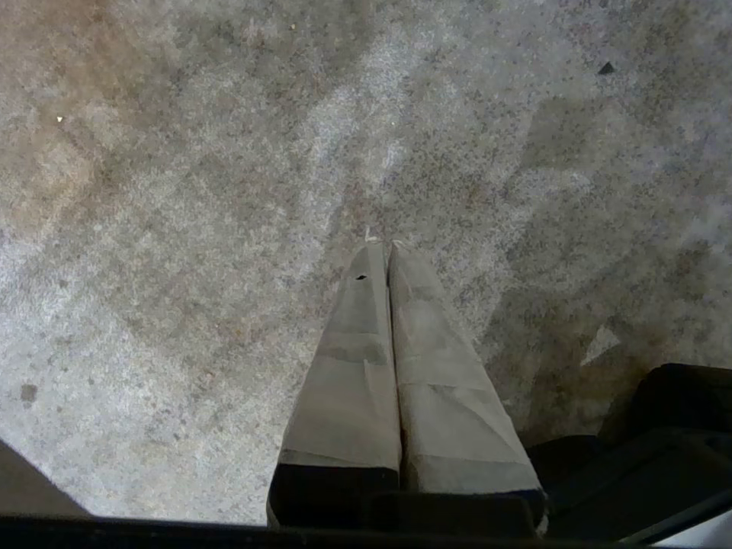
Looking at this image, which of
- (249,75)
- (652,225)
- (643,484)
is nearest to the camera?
(643,484)

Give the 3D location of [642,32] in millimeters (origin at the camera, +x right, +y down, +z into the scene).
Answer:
(248, -218, 460)

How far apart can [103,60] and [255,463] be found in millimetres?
441

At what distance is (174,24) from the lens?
1.464 ft

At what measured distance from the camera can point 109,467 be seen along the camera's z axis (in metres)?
0.54

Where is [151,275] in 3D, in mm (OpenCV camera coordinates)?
(-222, 2, 492)

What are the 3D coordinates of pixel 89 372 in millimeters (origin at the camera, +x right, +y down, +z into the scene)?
(-301, 107, 513)

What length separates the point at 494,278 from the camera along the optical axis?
0.51 metres

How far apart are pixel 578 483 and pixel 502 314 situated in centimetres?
19.1

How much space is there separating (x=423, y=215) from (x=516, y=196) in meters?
0.09

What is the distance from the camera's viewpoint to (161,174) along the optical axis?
0.47 meters

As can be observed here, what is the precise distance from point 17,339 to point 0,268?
0.08m

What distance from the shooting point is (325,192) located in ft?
1.58

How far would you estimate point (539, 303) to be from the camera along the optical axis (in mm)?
512

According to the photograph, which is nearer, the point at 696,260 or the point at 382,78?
the point at 382,78

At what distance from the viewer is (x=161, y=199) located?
1.567 feet

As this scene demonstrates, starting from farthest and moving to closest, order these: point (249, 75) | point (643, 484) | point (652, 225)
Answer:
point (652, 225), point (249, 75), point (643, 484)

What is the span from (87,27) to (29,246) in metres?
0.22

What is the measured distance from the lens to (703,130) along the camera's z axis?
480 millimetres

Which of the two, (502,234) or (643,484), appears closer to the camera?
(643,484)

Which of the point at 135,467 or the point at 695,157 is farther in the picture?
the point at 135,467

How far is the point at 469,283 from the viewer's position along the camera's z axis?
505 millimetres

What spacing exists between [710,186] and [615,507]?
335 millimetres
